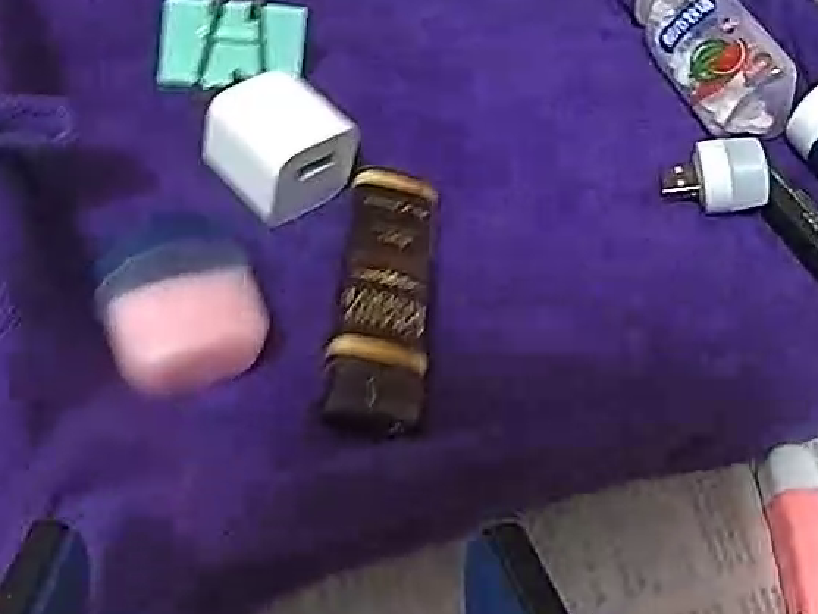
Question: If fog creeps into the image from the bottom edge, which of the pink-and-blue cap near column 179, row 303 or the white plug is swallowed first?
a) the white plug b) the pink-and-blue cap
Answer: b

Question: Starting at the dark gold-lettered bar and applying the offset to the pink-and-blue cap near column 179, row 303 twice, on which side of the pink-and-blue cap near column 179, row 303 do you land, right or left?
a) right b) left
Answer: b

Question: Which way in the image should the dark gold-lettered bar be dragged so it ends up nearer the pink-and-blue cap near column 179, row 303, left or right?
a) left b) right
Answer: a

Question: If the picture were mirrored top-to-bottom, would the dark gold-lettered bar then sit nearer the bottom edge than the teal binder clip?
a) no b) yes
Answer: a

